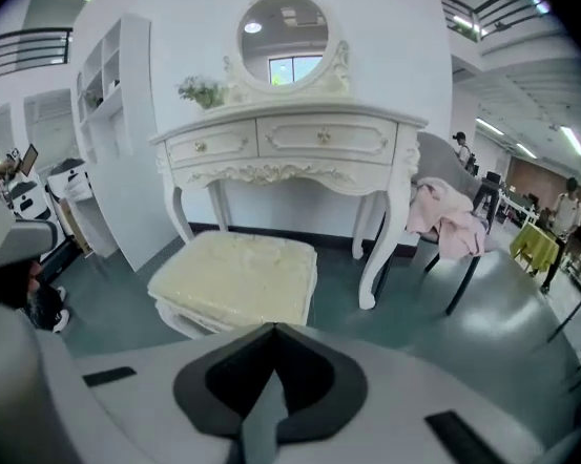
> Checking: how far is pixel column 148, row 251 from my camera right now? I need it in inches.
36.6 inches
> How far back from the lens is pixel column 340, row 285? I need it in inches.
33.0 inches
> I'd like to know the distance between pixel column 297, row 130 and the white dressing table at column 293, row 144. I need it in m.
0.041 metres
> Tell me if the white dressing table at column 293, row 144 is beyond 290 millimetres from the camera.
yes
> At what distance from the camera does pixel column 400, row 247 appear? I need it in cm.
101.3 centimetres
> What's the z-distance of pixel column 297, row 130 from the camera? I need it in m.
0.418 metres
